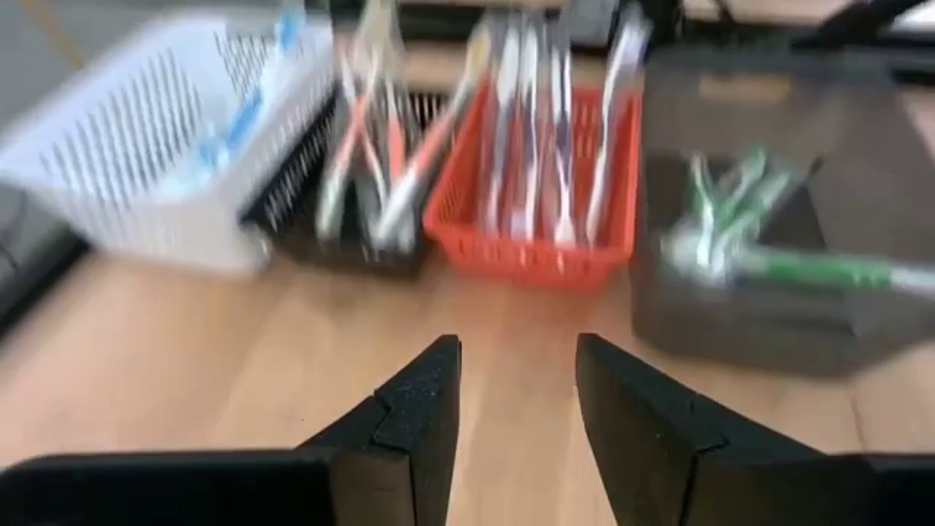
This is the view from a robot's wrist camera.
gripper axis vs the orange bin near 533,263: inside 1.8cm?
No

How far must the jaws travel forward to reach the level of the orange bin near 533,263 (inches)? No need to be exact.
6in

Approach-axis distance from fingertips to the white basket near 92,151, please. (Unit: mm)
231mm

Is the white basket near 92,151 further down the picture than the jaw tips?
No

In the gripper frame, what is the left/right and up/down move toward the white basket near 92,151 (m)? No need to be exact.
Left: 0.27m, up: 0.02m

